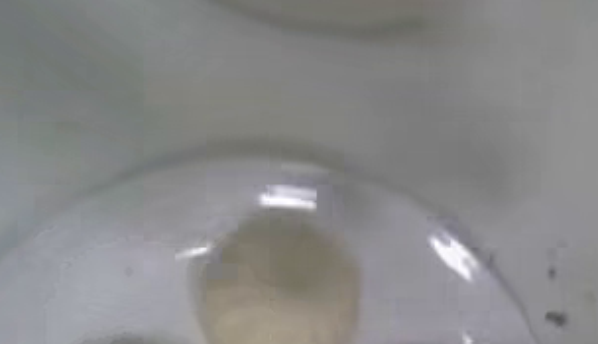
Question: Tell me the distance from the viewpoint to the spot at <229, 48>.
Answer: 15.4 inches

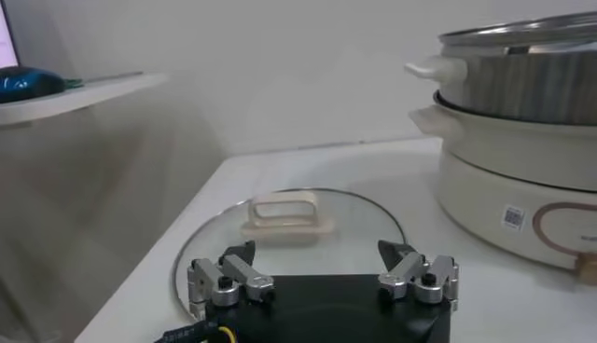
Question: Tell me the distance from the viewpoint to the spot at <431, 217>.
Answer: 15.8 inches

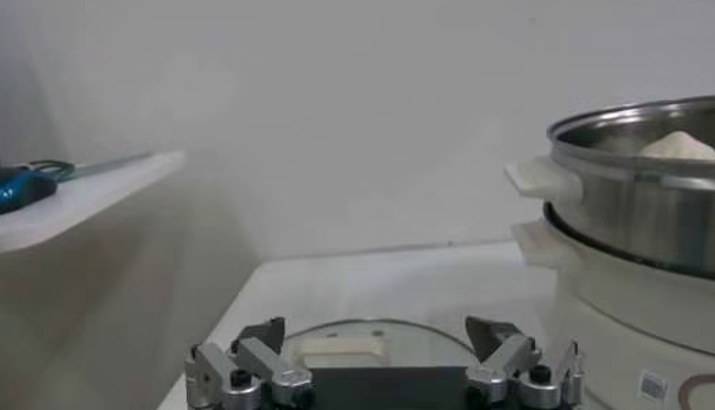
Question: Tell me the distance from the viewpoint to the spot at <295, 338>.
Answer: 21.2 inches

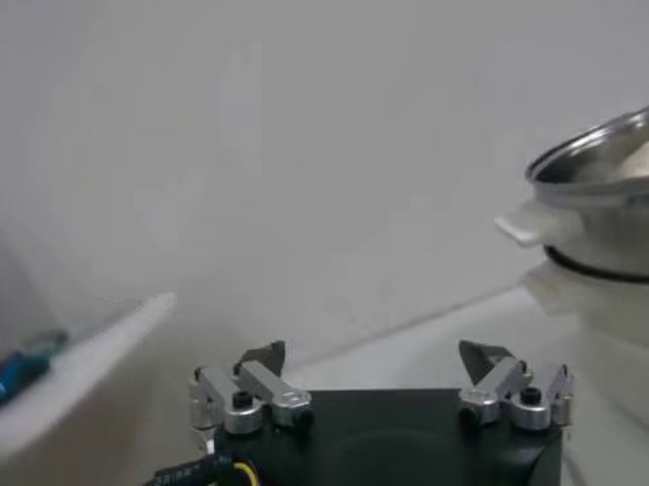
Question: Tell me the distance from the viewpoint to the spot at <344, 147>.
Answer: 25.9 inches

